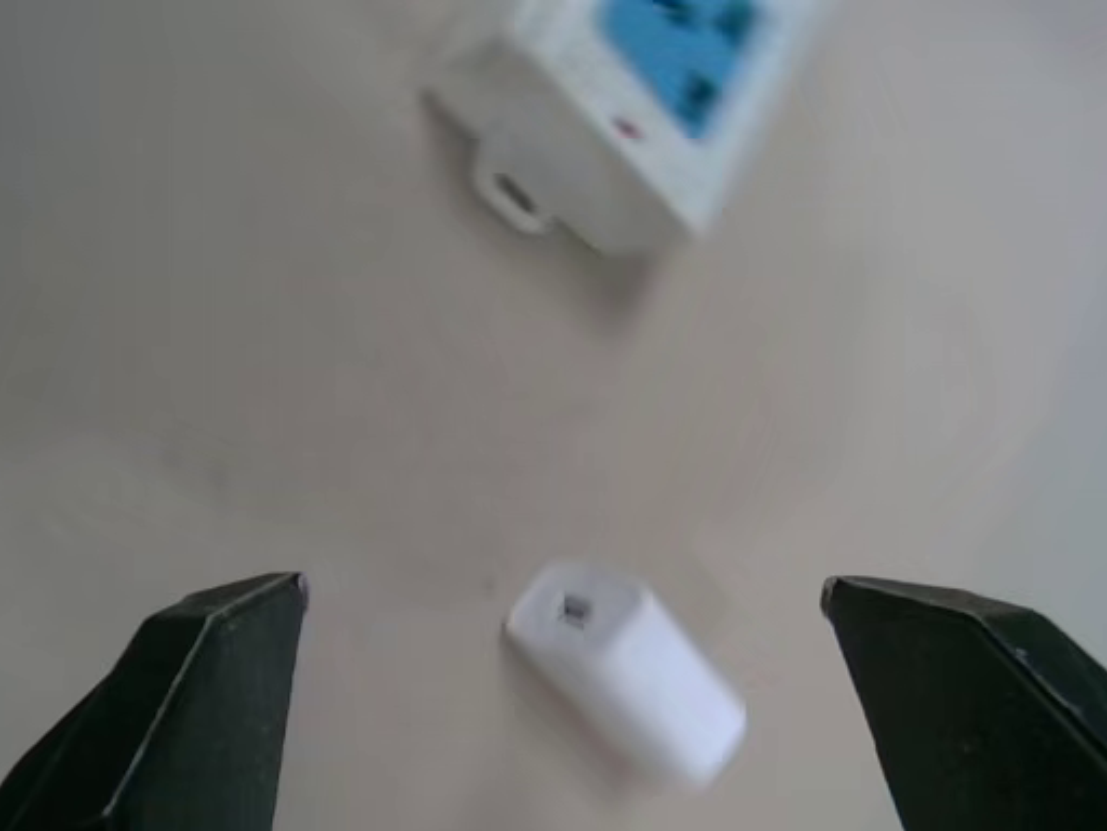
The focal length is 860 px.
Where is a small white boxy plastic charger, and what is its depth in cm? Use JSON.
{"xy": [625, 674], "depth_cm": 18.8}
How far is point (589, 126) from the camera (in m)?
0.16
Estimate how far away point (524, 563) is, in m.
0.21
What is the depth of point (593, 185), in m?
0.18
